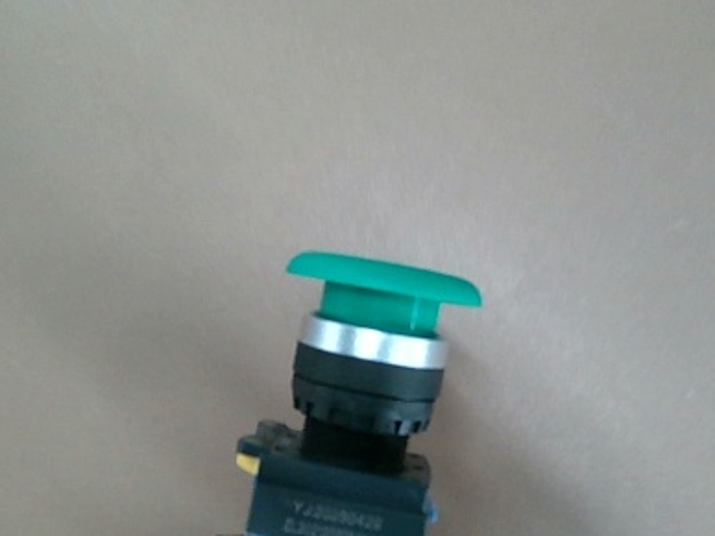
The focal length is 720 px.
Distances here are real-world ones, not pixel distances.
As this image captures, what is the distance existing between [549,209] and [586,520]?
0.10 m

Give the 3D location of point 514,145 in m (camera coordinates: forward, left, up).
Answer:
(0.223, -0.049, 0.038)

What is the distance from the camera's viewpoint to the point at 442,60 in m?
0.23

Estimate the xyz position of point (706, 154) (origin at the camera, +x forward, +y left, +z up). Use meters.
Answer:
(0.217, -0.106, 0.035)

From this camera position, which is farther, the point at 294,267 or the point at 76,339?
the point at 76,339

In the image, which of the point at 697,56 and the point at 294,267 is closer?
the point at 294,267

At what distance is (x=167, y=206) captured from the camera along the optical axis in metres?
0.23

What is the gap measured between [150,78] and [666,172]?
164 millimetres

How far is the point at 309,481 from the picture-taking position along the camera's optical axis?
0.400 feet

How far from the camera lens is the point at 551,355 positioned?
0.21 m

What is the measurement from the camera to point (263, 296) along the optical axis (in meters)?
0.23

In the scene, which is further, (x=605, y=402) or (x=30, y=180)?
(x=30, y=180)

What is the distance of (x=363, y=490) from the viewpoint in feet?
0.40

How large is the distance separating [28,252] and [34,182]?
0.02 metres

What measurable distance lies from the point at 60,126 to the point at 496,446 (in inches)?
6.76

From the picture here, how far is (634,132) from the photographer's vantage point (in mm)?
219

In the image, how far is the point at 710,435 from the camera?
0.680ft

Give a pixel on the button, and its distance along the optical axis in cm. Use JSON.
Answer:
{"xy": [350, 451], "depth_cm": 12.7}
